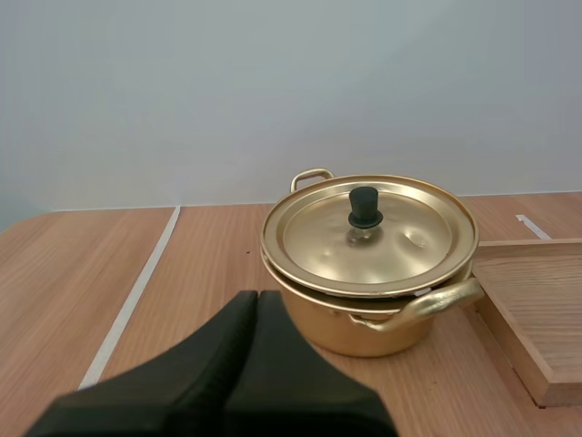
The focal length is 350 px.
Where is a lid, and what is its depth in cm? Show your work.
Position in the image: (378, 236)
Edges: (263, 226), (475, 245)
Size in the image = √((475 - 263)² + (245 - 226)²) = 213 px
Real size ≈ 16.6 cm
Distance from the camera = focal length × real size / size in the image = 350 × 16.6 / 213 = 27.3 cm
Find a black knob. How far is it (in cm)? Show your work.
Position in the image: (365, 216)
Edges: (365, 187), (365, 228)
Size in the image = 228 - 187 = 41 px
Real size ≈ 3.3 cm
Distance from the camera = focal length × real size / size in the image = 350 × 3.3 / 41 = 28.2 cm
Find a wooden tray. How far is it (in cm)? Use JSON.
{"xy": [530, 307], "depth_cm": 29.9}
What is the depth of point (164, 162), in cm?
46.8
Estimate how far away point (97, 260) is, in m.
0.394
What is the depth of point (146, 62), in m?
0.404
